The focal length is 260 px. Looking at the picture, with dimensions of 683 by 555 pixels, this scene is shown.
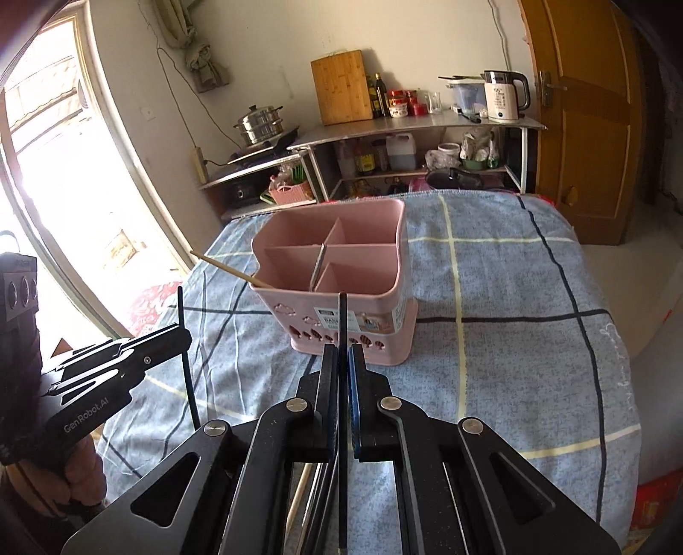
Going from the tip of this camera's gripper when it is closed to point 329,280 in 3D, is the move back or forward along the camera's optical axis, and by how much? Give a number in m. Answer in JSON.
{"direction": "forward", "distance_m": 0.125}

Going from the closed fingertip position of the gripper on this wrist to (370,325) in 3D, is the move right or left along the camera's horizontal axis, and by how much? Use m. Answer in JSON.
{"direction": "right", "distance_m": 0.026}

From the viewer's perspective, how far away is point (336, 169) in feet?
4.698

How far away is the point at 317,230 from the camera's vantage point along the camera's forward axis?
0.948 ft

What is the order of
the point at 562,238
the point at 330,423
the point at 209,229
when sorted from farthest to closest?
1. the point at 209,229
2. the point at 562,238
3. the point at 330,423

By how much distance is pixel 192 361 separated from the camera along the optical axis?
1.143 ft

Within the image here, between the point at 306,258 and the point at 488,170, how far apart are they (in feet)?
4.551

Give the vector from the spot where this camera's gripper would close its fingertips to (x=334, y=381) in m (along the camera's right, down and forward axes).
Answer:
(-0.003, -0.001, -0.036)

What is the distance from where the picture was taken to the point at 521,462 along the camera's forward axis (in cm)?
4.5

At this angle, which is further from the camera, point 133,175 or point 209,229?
point 209,229

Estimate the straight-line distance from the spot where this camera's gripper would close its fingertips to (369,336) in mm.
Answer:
124

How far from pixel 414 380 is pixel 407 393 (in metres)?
0.016

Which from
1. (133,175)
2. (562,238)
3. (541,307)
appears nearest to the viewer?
(541,307)

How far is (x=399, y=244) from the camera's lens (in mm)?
206

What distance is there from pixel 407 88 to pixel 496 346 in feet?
4.885

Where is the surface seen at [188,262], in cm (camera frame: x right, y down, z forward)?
(-94.9, -15.0, 144.8)

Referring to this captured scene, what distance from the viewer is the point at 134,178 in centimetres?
100.7

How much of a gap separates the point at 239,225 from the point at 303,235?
41.5 centimetres

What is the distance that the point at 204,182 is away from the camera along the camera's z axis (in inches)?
53.39

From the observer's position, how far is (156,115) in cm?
95.9

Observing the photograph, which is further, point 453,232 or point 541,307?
point 453,232

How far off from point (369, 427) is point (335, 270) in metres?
0.196

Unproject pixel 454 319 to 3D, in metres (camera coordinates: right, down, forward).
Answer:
(0.134, 0.038, 0.285)

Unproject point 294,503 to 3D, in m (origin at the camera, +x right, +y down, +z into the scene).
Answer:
(-0.043, 0.206, 0.184)

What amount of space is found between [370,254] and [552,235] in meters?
0.342

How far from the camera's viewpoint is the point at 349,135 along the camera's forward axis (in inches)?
40.99

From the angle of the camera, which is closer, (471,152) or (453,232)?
(453,232)
